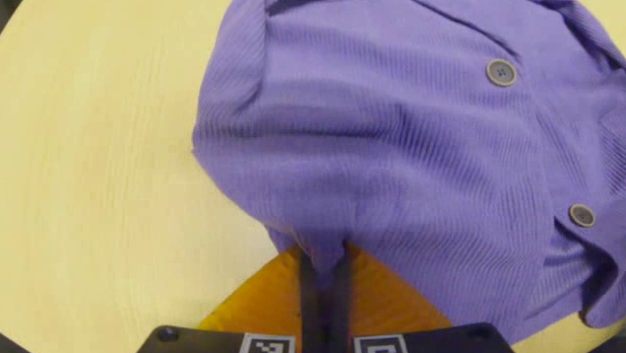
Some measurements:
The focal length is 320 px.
Depth to the pale wooden round table at <90, 153>, please.
Options: 18.7 centimeters | 10.0 centimeters
18.7 centimeters
Depth to the spot at pixel <114, 225>, please.
Options: 17.4 centimeters | 8.7 centimeters | 4.3 centimeters
17.4 centimeters
Depth to the purple ribbed button-front garment at <405, 94>, please.
Options: 37.3 centimeters | 80.3 centimeters | 8.0 centimeters | 17.3 centimeters
17.3 centimeters
Depth to the spot at pixel <496, 284>, please.
Options: 8.6 centimeters | 5.1 centimeters | 14.4 centimeters
14.4 centimeters
